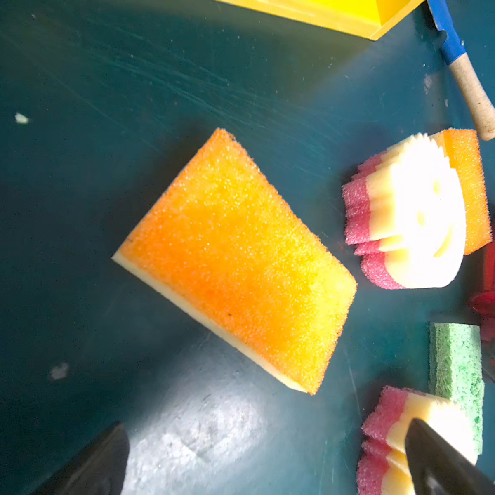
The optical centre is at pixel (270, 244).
Measured from the camera, what are the coordinates of the wooden handle along x right, y forward, z up? Please use centimetres.
24.1, 30.1, 15.7

